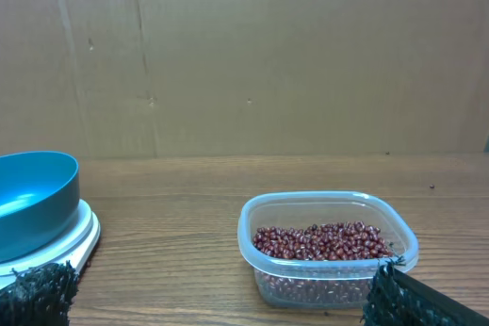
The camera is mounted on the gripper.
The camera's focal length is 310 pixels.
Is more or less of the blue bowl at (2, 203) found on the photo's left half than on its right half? more
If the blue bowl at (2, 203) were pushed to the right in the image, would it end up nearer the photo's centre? yes
